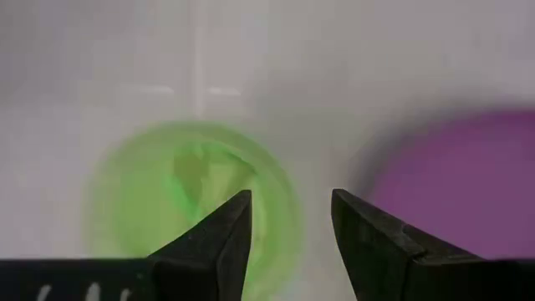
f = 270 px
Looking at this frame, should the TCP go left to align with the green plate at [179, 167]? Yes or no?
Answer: Yes.
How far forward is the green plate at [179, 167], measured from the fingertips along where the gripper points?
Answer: About 0.071 m.
